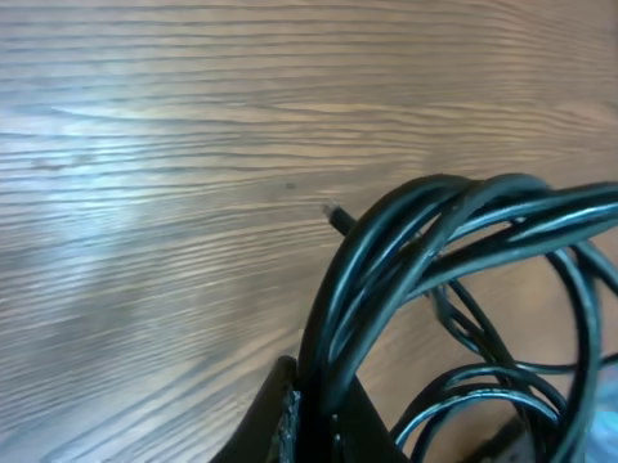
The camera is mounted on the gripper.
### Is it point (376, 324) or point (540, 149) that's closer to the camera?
point (376, 324)

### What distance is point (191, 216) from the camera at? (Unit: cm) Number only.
27.1

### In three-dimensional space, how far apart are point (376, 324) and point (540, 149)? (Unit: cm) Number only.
54.3

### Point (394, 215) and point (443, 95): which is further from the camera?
point (443, 95)

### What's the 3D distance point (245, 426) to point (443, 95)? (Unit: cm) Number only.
42.0

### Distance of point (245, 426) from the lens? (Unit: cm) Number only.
6.4

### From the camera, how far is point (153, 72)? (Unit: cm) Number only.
25.9

